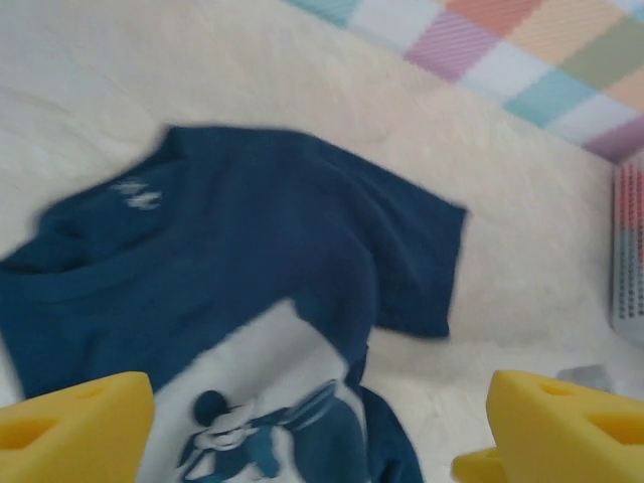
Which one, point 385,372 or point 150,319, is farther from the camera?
point 385,372

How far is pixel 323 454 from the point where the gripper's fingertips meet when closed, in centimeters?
21.3

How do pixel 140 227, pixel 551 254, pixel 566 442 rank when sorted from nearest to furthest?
pixel 566 442 → pixel 140 227 → pixel 551 254

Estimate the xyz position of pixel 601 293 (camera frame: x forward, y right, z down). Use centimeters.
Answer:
(54.5, 39.8, 7.0)

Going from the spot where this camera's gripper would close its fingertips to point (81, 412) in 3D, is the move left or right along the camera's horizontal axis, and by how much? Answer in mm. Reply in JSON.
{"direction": "left", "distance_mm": 43}

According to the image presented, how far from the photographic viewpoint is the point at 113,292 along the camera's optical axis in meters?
0.296

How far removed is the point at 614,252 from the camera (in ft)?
1.852

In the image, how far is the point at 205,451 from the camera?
27.2 centimetres

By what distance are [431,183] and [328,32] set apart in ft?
0.718

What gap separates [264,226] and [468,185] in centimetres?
27.8

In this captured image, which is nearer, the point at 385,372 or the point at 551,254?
the point at 385,372

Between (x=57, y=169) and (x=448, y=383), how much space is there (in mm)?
416

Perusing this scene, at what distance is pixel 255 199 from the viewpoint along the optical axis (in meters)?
0.376

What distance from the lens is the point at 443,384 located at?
409 mm

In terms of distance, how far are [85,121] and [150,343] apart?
0.653ft

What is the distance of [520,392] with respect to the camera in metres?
0.079

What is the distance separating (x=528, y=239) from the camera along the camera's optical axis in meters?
0.515

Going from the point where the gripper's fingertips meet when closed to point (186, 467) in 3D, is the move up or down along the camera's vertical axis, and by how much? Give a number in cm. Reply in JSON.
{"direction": "down", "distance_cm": 11.8}

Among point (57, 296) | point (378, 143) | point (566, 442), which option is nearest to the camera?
point (566, 442)

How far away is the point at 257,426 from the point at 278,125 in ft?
0.933

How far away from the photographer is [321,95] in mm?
443

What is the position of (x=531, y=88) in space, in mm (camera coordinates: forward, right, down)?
(539, 297, -213)

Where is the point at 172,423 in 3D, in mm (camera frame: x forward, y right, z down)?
(278, -102, 128)

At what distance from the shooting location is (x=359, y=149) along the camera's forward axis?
444 mm

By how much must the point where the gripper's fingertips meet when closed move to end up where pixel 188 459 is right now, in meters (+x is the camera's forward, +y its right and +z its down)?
(0.177, -0.089, 0.114)

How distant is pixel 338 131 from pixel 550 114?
1.183ft

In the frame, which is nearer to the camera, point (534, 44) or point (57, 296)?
point (57, 296)
